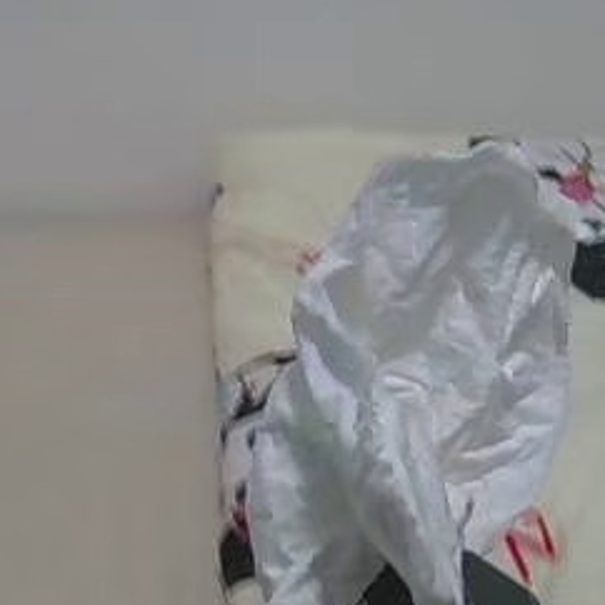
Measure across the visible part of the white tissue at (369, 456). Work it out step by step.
Real span: about 3.4 cm
Edges: (260, 425), (532, 502)
Apparent span = sqrt((532 - 260)^2 + (502 - 425)^2) = 283 px
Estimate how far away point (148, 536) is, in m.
0.605
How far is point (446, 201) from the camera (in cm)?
11.7
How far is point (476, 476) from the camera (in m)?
0.117
